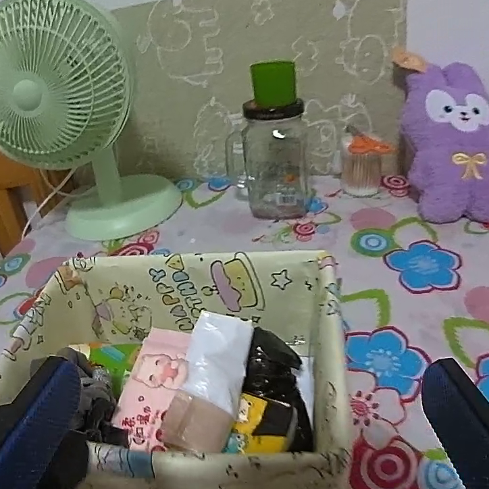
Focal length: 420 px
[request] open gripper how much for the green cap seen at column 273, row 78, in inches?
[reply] around 1.9 in
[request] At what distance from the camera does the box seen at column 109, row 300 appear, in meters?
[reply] around 0.296 m
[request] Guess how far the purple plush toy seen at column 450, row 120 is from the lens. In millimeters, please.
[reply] around 444 mm
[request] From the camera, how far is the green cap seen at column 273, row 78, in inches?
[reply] around 16.9 in
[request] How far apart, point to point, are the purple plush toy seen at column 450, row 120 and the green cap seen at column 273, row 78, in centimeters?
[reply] around 21.7 cm
